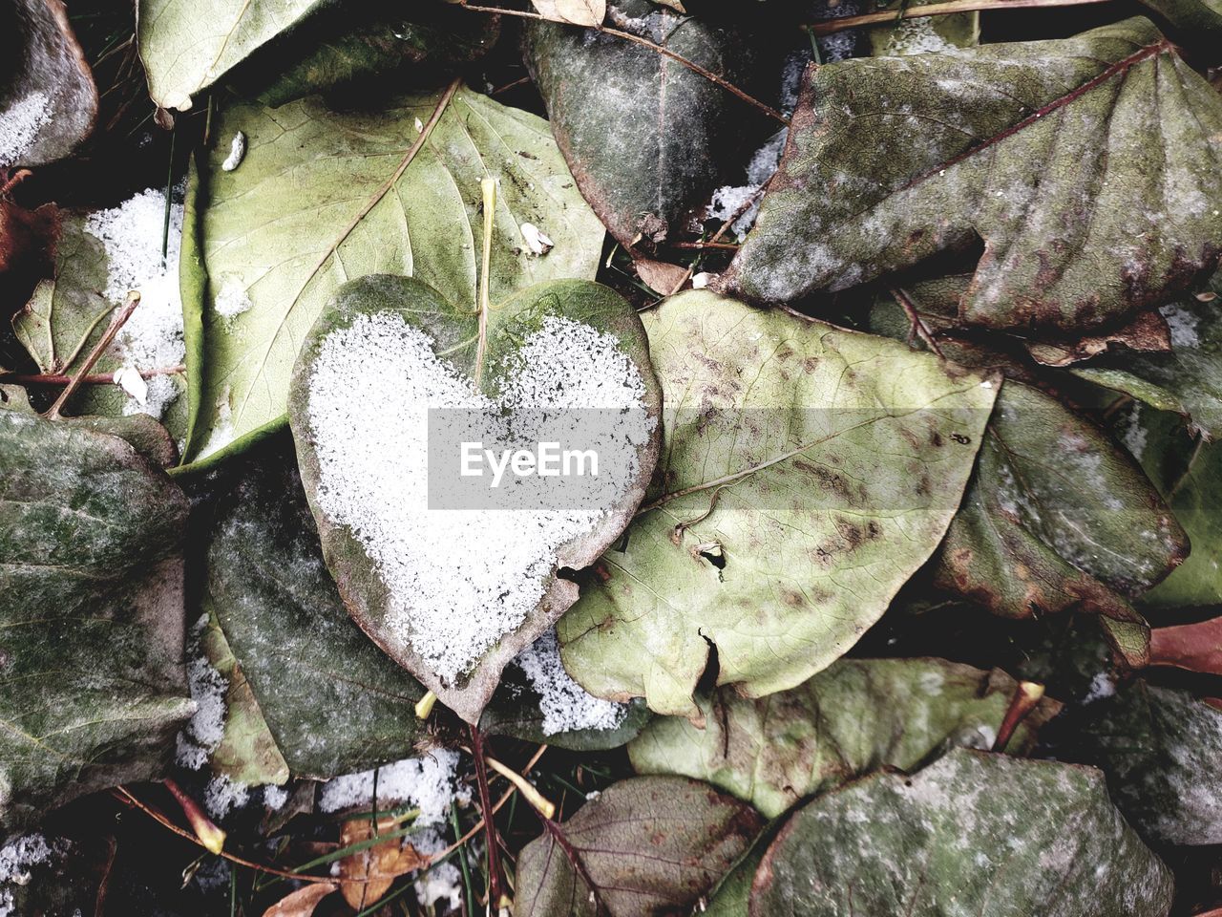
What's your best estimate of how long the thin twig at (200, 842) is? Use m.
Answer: approx. 0.039 m
